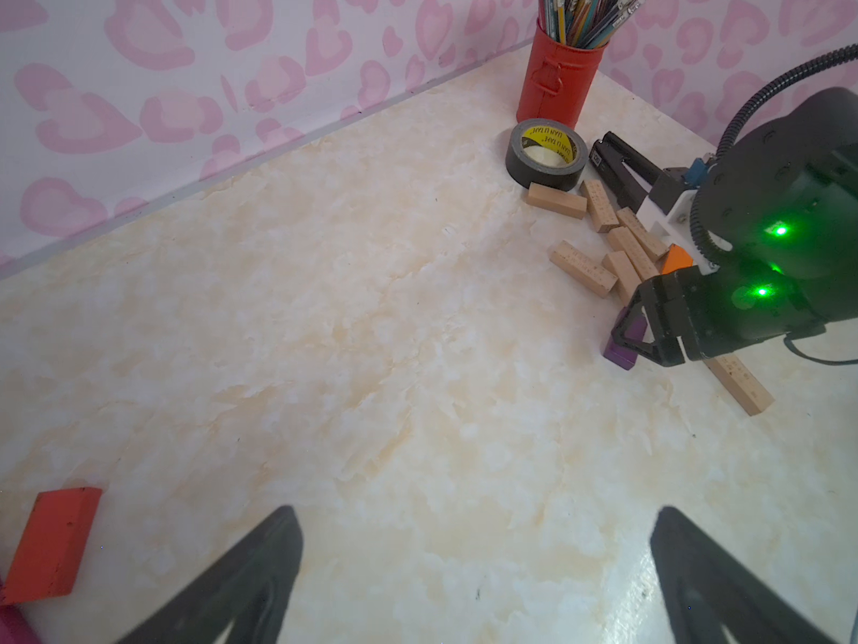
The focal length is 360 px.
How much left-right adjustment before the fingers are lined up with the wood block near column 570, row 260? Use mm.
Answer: 107 millimeters right
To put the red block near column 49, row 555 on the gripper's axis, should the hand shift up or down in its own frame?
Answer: down
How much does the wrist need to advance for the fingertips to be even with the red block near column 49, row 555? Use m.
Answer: 0.081 meters
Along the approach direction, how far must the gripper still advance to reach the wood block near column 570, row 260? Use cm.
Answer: 33.1 centimeters
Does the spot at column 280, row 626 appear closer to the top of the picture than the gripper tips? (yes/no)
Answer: no
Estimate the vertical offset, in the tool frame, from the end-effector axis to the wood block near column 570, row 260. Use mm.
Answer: 41 millimeters down
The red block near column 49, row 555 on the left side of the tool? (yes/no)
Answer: yes
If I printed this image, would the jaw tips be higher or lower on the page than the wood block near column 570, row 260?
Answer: lower
